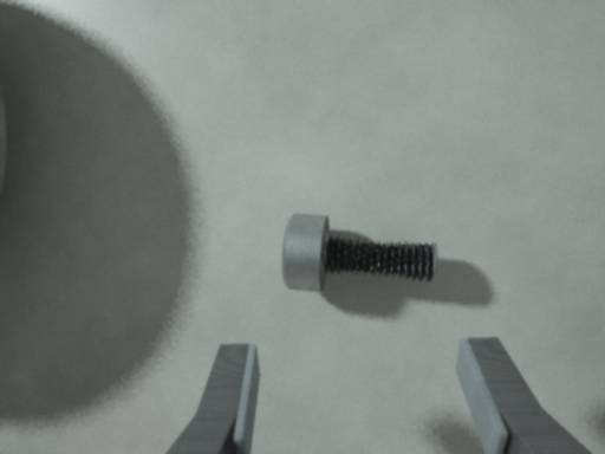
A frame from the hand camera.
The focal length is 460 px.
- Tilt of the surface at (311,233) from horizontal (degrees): 36 deg
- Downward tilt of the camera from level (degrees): 80 deg
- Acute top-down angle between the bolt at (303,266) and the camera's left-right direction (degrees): 4 deg
